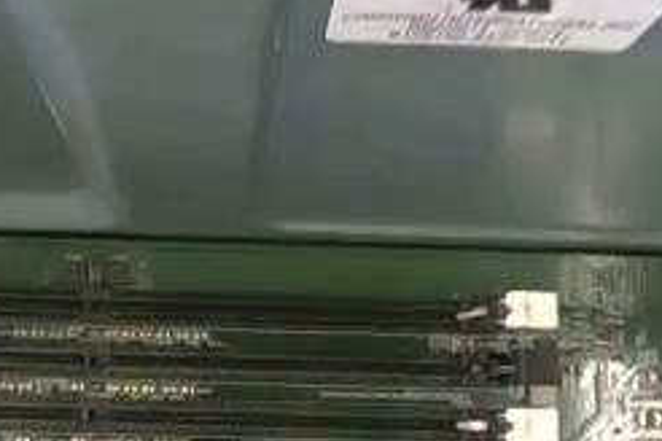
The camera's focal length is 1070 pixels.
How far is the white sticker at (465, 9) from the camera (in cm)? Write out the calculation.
Real size ≈ 3.0 cm
Endpoints: (333, 5), (661, 17)
Apparent size = √((661 − 333)² + (17 − 5)²) = 328 px
Distance from the camera = focal length × real size ÷ apparent size = 1070 × 3.0 ÷ 328 = 9.8 cm
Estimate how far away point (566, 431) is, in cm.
20.2
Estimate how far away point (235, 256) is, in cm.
20.3
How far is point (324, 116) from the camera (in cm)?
13.1
